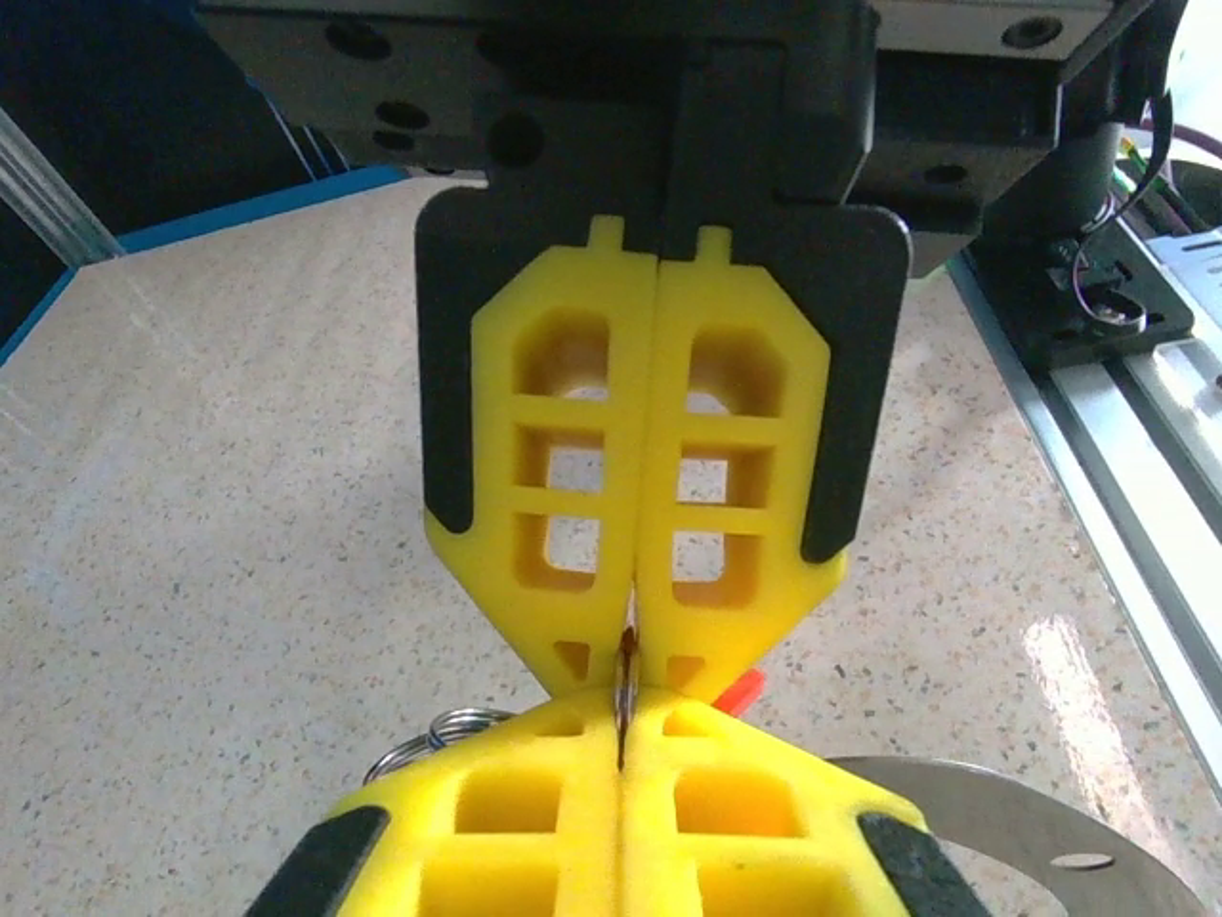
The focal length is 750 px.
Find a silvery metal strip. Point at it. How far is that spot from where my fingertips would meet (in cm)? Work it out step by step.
Where the fingertips would meet: at (620, 730), depth: about 9.3 cm
Silvery metal strip: at (35, 190), depth: about 68.2 cm
Forward = object depth - fingertip depth = 68.2 - 9.3 = 58.9 cm
Right of the fingertips: about -53.5 cm
Down from the fingertips: about -28.2 cm
Distance = sqrt(forward^2 + right^2 + down^2) = sqrt(58.9^2 + (-53.5)^2 + (-28.2)^2) = 84.4 cm
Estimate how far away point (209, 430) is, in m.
0.468
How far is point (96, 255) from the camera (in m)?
0.729
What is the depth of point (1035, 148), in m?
0.095
